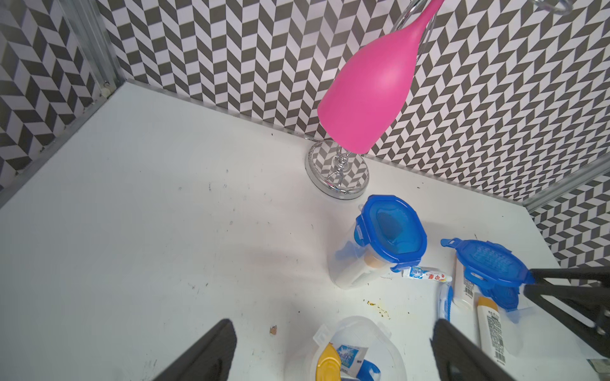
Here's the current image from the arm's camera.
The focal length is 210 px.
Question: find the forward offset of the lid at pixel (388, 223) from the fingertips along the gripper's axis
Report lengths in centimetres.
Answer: 16 centimetres

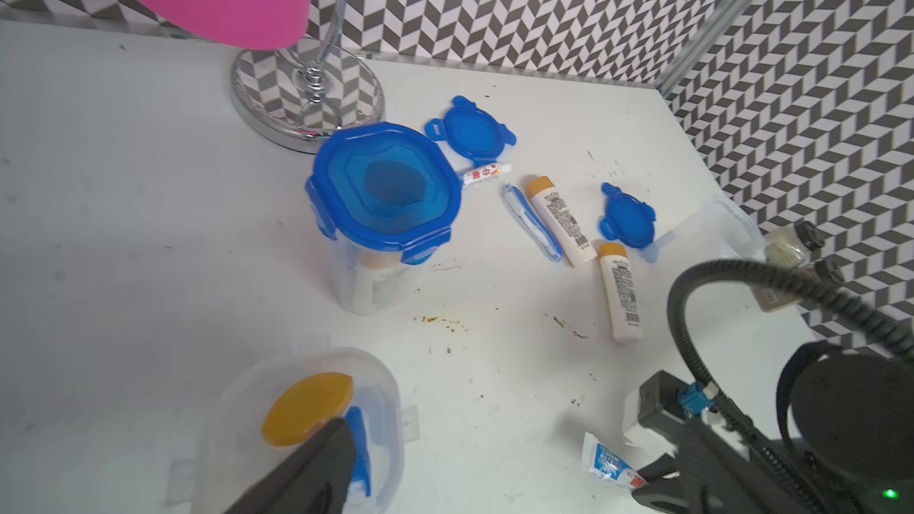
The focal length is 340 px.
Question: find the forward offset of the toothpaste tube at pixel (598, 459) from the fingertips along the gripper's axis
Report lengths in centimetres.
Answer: 12 centimetres

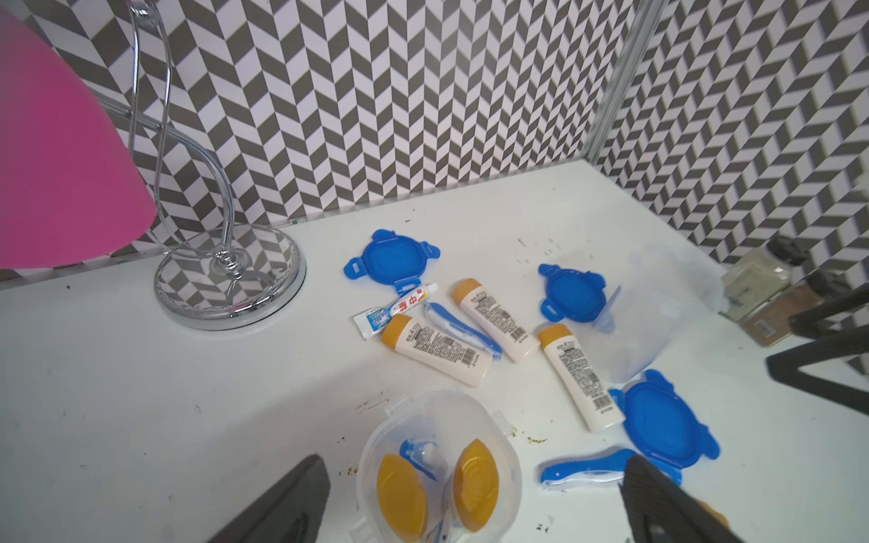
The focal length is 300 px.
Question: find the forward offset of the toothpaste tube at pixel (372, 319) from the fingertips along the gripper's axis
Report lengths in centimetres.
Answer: 24 centimetres

